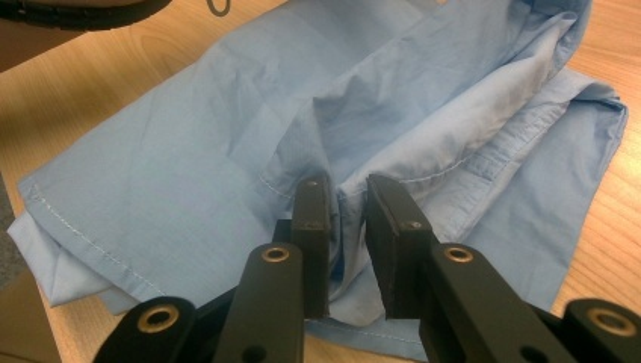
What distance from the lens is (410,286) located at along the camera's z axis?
7.4 cm

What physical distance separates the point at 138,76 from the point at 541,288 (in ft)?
0.915

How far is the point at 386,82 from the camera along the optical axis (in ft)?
0.435

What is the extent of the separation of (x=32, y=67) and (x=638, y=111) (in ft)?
1.399

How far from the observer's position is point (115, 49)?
27.3 centimetres

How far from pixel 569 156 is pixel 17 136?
1.081 feet

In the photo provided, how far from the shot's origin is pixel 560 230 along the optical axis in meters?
0.133

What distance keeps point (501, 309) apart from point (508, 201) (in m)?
0.112

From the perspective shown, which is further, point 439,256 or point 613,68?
point 613,68

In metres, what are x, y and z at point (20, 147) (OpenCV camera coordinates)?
(-0.193, -0.022, 0.211)

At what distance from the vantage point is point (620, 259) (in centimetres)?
13.8

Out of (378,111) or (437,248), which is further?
(378,111)

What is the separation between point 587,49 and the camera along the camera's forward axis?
21.9 centimetres

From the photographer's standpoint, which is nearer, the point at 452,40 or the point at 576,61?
the point at 452,40

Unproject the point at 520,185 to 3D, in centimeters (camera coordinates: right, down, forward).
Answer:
(9.5, 0.2, 15.4)

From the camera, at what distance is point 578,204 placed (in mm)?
142

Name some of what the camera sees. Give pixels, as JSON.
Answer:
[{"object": "shirt", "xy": [227, 152]}]

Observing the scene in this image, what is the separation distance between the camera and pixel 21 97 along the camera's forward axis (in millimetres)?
244
